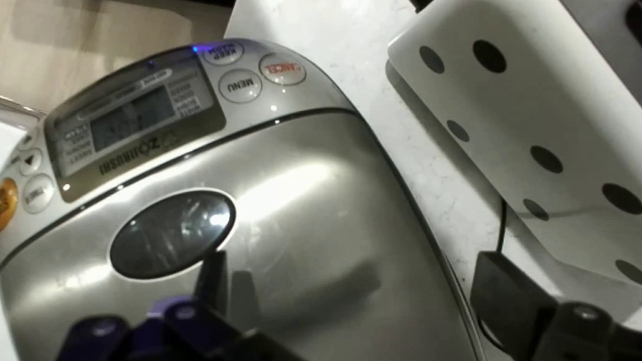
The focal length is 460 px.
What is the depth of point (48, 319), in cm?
20.3
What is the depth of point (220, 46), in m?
0.23
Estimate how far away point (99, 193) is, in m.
0.20
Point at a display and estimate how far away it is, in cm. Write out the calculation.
Location: (139, 114)
Edges: (92, 137), (169, 100)
Size in the image = sqrt((169 - 92)**2 + (137 - 100)**2) = 85 px
True size ~ 4.1 cm
Depth = focal length * true size / size in the image = 460 * 4.1 / 85 = 22.2 cm
